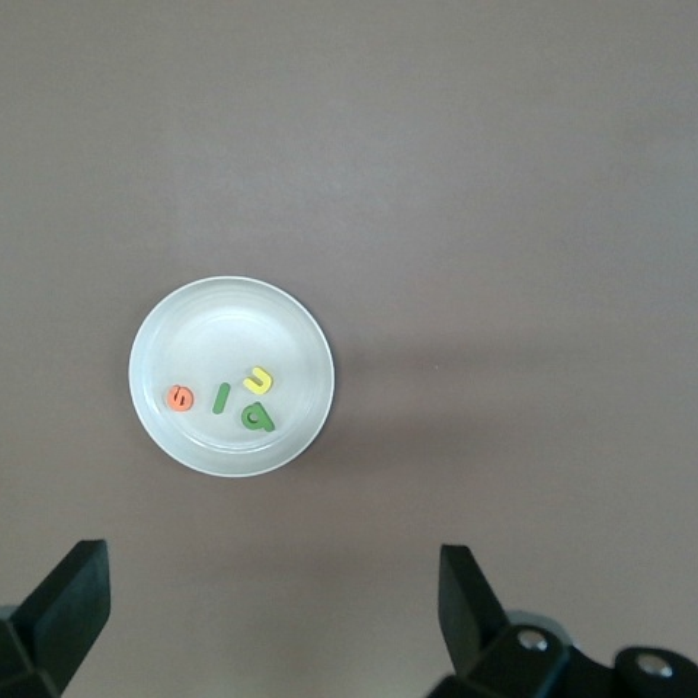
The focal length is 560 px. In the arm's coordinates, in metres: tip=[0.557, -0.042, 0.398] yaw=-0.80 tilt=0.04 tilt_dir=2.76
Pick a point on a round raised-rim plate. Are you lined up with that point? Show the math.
Round raised-rim plate: pixel (220, 327)
Spot straight below the gripper: (317, 359)
Error right in the image ≈ -0.095 m
Error up in the image ≈ 0.031 m
Image right, in the arm's axes = (cos(yaw), sin(yaw)) = (cos(-0.80), sin(-0.80)) = (0.697, -0.717)
Image up, in the arm's axes = (-sin(yaw), cos(yaw)) = (0.717, 0.697)
Move = error right × image right + error up × image up = -0.095 × (0.697, -0.717) + 0.031 × (0.717, 0.697) = (-0.044, 0.090) m
Target = tip + move = (0.557, -0.042) + (-0.044, 0.090) = (0.513, 0.048) m
Distance to move = √((-0.044)² + 0.090²) = 0.100 m
Lined up (within 0.02 m)? 0.100 ≥ 0.02, so no
